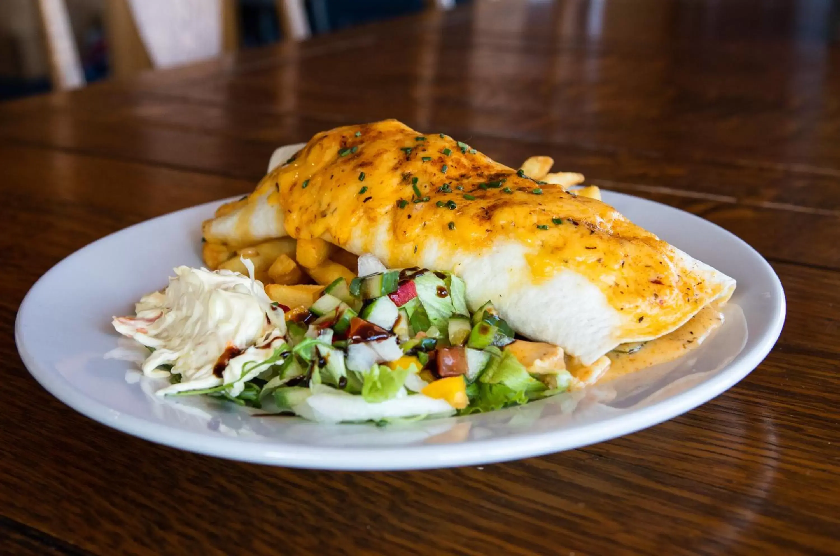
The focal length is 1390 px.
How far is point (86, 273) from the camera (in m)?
0.569
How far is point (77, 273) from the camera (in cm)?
56.6
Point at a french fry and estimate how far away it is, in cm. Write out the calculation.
Location: (260, 256)
Edges: (219, 267), (294, 244)
Size in pixels = √((294 − 219)² + (267 − 244)²) = 78 px
True size ≈ 3.4 cm
Depth = focal length × true size ÷ size in pixels = 1390 × 3.4 ÷ 78 = 60.6 cm
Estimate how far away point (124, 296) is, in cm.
56.4
